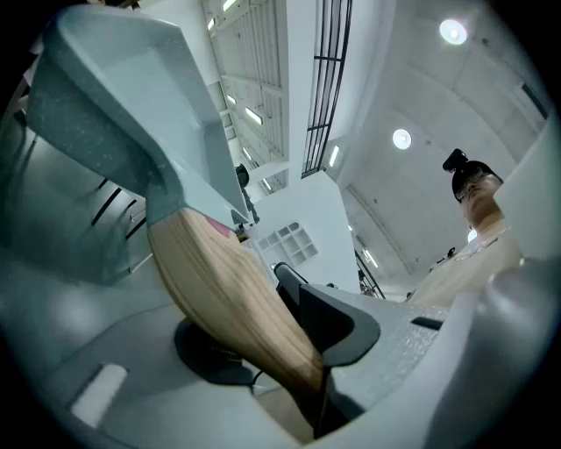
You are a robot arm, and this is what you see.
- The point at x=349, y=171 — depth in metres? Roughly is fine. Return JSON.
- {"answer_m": 4.8}
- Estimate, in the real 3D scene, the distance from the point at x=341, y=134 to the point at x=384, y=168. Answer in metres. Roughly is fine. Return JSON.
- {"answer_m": 1.9}
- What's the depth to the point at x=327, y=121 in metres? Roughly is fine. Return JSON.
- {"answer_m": 2.6}
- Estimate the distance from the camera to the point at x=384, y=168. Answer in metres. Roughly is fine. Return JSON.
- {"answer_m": 3.6}
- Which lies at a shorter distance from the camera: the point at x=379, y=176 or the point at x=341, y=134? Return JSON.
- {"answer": "point at x=341, y=134"}
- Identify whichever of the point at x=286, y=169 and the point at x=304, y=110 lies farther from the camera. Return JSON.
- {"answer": "point at x=286, y=169"}
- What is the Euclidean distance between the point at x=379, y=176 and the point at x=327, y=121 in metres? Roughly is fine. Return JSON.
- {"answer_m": 2.9}
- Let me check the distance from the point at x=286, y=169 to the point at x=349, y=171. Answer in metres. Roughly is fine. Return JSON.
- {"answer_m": 3.0}
